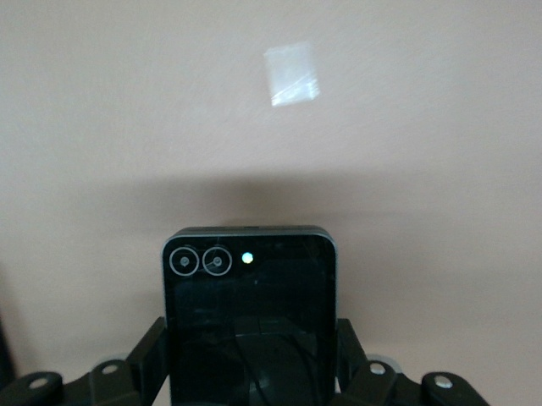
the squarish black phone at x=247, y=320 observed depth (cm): 14.0
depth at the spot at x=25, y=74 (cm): 17.9
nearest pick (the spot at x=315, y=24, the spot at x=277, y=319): spot at x=277, y=319
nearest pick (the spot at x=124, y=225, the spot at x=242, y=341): spot at x=242, y=341
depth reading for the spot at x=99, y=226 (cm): 19.4
